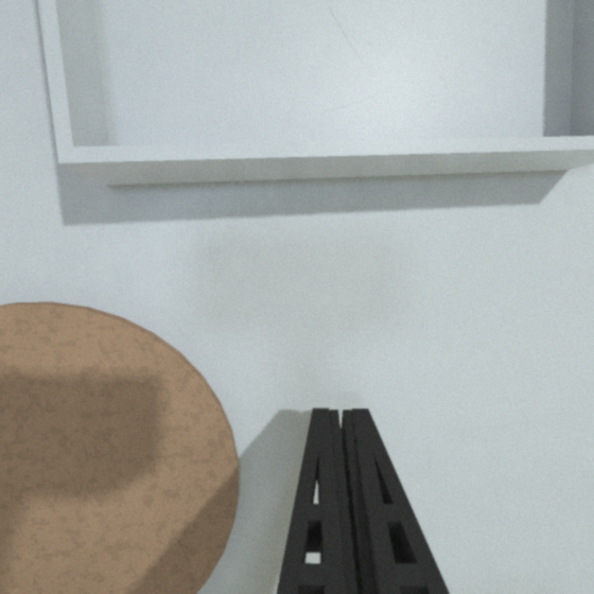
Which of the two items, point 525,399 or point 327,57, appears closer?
point 327,57

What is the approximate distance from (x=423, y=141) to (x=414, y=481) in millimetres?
96

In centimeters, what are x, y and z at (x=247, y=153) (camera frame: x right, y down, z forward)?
(-1.0, -2.8, 7.7)

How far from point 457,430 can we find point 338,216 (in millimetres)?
73

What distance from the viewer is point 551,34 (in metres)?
0.107

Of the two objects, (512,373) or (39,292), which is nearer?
(39,292)

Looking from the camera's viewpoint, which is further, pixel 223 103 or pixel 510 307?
pixel 510 307

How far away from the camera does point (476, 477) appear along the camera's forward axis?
0.123 metres

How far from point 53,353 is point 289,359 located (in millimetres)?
59

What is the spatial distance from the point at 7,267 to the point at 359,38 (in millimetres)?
103

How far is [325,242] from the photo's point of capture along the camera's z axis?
0.108 meters

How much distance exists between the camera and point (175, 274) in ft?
0.338

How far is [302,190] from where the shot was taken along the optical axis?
105mm

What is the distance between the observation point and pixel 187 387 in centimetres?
10.3

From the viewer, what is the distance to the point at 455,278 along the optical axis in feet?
0.375

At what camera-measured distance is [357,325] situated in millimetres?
112

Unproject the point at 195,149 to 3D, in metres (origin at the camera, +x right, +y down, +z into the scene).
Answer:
(-0.019, -0.028, 0.076)
